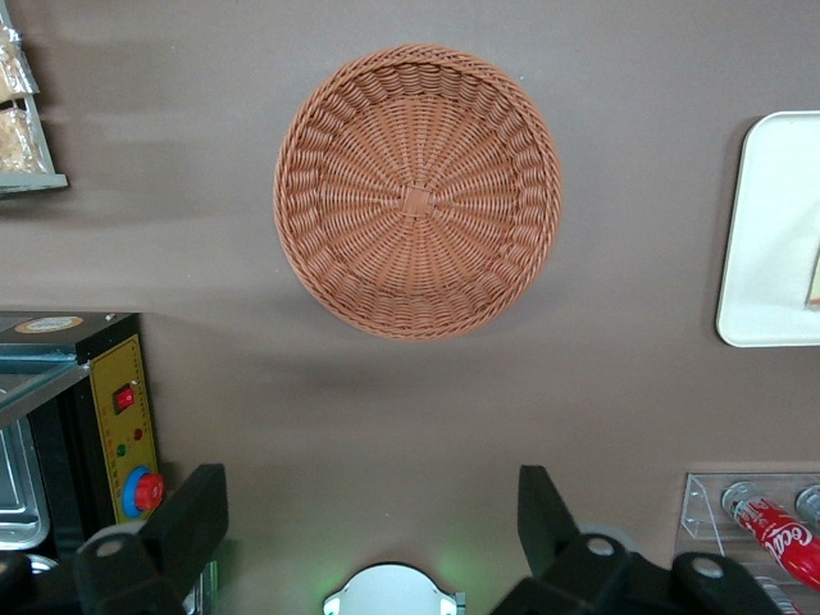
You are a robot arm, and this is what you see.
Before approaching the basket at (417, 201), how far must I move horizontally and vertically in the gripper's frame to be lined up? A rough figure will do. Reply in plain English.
It's 2cm right and 11cm up.
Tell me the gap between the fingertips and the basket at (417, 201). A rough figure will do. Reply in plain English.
42cm in a straight line.
